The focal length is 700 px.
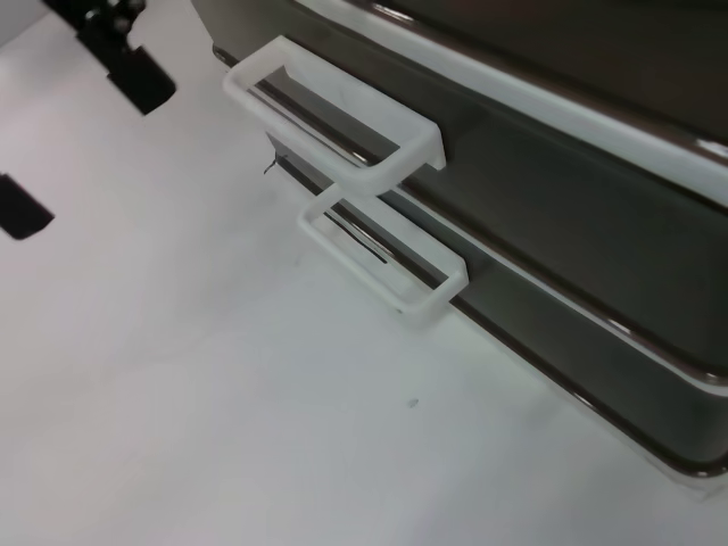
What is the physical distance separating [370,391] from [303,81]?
0.532 feet

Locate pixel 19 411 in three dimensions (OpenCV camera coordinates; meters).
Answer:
(-0.193, 0.086, 0.422)

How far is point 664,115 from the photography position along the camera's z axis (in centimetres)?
16.2

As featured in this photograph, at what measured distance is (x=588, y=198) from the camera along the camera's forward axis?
200mm

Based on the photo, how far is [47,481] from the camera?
392mm

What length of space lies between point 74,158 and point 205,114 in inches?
4.32

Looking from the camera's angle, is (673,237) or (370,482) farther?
(370,482)

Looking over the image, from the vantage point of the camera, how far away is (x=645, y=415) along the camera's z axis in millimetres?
284

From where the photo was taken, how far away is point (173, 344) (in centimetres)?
41.9

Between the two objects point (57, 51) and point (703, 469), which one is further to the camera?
point (57, 51)

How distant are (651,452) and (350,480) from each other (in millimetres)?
137

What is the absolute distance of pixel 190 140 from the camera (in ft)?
1.74

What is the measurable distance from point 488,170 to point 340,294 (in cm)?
18.6

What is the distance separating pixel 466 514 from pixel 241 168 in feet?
0.92

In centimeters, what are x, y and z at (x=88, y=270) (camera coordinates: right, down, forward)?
(-17.2, 0.2, 47.4)

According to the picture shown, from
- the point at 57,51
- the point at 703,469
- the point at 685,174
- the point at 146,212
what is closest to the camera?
the point at 685,174

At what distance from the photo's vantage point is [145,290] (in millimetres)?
449

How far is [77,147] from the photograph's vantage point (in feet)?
1.85

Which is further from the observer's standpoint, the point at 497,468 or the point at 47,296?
the point at 47,296

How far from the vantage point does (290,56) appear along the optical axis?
295 mm

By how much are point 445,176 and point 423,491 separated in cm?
15.6

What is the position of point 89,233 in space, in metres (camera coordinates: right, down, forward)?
(-0.178, -0.023, 0.496)

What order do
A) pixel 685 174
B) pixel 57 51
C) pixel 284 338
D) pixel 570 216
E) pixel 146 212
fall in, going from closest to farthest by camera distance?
pixel 685 174
pixel 570 216
pixel 284 338
pixel 146 212
pixel 57 51
